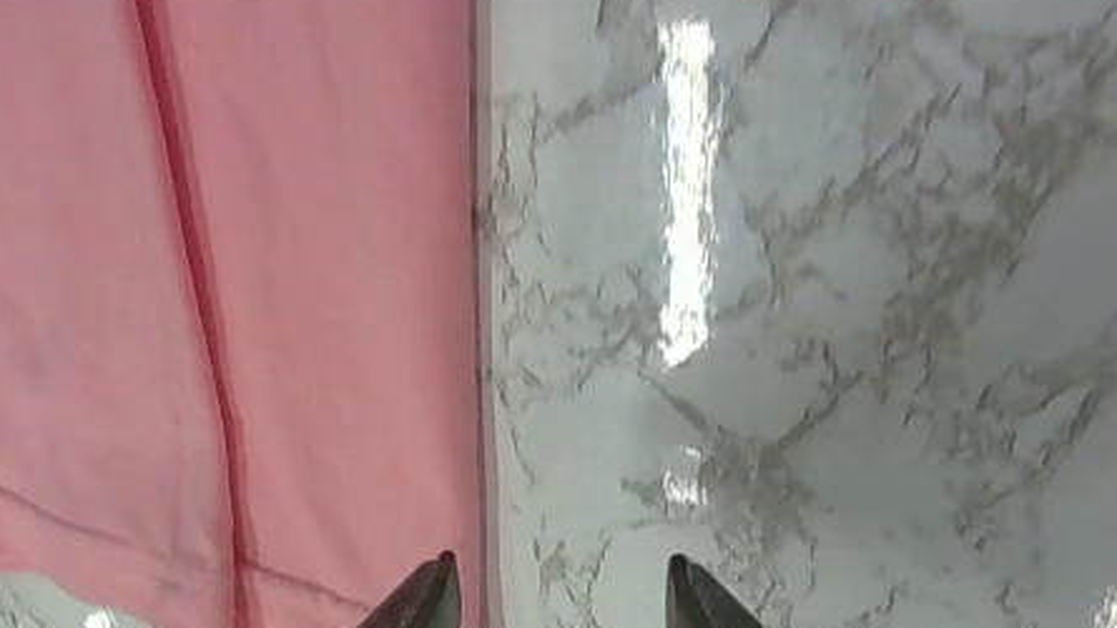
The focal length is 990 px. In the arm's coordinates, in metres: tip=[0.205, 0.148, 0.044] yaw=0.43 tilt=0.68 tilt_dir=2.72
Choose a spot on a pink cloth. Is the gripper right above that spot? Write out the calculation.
Pink cloth: pixel (134, 94)
Going straight down, the gripper lands at: (647, 503)
Gap right in the image ≈ -0.111 m
Gap up in the image ≈ 0.068 m
Image right, in the arm's axes = (cos(yaw), sin(yaw)) = (cos(0.43), sin(0.43)) = (0.909, 0.417)
Image up, in the arm's axes = (-sin(yaw), cos(yaw)) = (-0.417, 0.909)
Move = gap right * image right + gap up * image up = -0.111 * (0.909, 0.417) + 0.068 * (-0.417, 0.909) = (-0.129, 0.016) m
New position = tip + move = (0.205, 0.148) + (-0.129, 0.016) = (0.076, 0.164) m
Distance to move = sqrt((-0.129)^2 + 0.016^2) = 0.130 m
Lined up (within 0.02 m)? 0.130 >= 0.02, so no
